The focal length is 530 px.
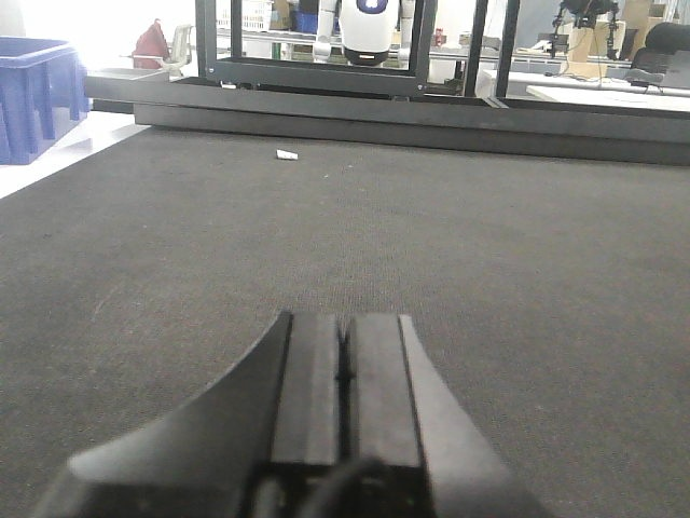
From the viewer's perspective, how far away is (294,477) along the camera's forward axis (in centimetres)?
7.2

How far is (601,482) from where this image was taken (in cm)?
27.3

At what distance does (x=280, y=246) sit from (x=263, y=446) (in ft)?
1.514

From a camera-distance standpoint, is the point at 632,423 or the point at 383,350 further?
the point at 632,423

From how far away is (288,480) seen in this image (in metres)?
0.072

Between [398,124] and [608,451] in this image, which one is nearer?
[608,451]

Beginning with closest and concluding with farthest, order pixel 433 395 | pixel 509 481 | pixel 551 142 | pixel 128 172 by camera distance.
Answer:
pixel 509 481 < pixel 433 395 < pixel 128 172 < pixel 551 142

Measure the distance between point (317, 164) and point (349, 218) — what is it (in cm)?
23.3

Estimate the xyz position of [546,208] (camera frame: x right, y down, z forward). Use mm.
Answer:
(274, -33, 694)

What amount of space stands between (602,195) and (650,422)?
52.6 cm

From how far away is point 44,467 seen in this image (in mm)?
258

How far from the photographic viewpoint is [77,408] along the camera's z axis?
0.971ft

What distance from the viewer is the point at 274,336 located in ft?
0.338

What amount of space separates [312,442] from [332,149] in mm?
859

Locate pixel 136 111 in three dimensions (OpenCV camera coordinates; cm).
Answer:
(-35.7, -22.2, 97.1)

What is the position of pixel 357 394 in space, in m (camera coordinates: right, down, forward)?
(0.004, 0.026, 0.088)

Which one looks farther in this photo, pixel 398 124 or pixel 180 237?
pixel 398 124

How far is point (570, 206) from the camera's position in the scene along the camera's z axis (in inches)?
28.00

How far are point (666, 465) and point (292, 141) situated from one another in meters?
0.760

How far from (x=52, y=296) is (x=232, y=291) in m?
0.134

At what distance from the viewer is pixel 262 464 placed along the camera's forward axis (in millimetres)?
69

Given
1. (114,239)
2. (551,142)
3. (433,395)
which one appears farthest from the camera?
(551,142)

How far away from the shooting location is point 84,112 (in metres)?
0.971
